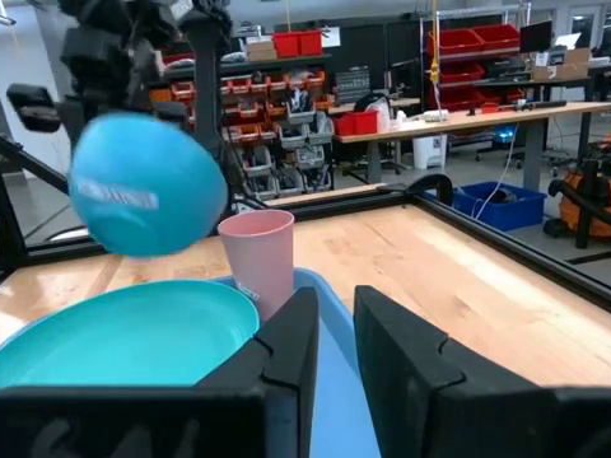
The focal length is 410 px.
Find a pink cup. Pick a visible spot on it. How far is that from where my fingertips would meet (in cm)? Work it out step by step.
Where the fingertips would meet: pixel (333, 301), depth ≈ 10.9 cm
Pink cup: pixel (259, 284), depth ≈ 43.8 cm
Forward = object depth − fingertip depth = 43.8 − 10.9 = 32.9 cm
Right of the fingertips ≈ -4.7 cm
Down from the fingertips ≈ 3.8 cm
Distance = √(forward² + right² + down²) = √(32.9² + (-4.7)² + 3.8²) = 33.5 cm
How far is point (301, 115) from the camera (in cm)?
230.2
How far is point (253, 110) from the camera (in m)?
2.341
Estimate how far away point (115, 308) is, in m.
0.454
